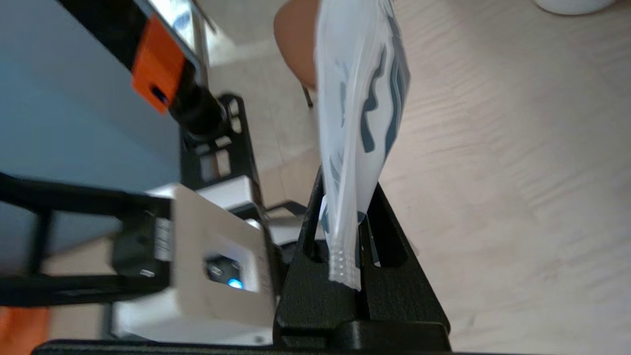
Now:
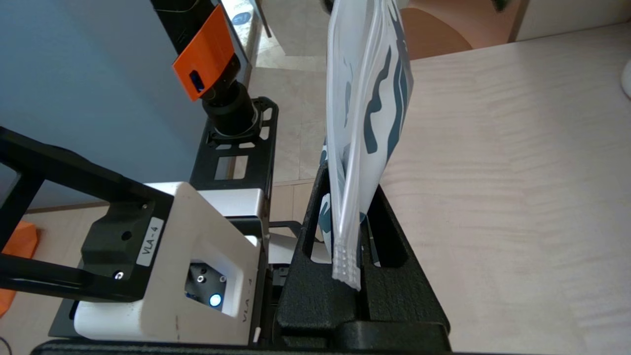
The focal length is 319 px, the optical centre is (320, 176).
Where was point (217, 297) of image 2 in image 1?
[233, 281]
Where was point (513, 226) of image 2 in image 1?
[467, 142]
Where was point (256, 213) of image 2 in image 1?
[249, 198]
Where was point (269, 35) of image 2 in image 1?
[214, 30]
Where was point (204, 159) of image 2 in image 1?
[187, 162]
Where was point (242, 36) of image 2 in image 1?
[188, 39]
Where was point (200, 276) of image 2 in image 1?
[215, 268]
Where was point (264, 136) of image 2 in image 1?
[237, 128]
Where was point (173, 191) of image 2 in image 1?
[171, 195]
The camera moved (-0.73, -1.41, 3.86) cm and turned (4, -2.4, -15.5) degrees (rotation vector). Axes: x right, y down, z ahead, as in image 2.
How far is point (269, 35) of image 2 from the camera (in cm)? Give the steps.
Same point in image 1: (214, 30)
Lens distortion: small
Corrected for the turn = (214, 30) rotated by (-4, 2.4, 15.5) degrees = (269, 37)
Disparity in y = 37 − 35 = 2 px, too small to triangulate
Depth ≈ 193.6 cm
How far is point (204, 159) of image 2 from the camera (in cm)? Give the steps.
Same point in image 1: (187, 162)
Lens distortion: small
Corrected for the turn = (187, 162) rotated by (-4, 2.4, 15.5) degrees = (208, 152)
Disparity in y = 152 − 159 = -7 px, too small to triangulate
Depth ≈ 61.3 cm
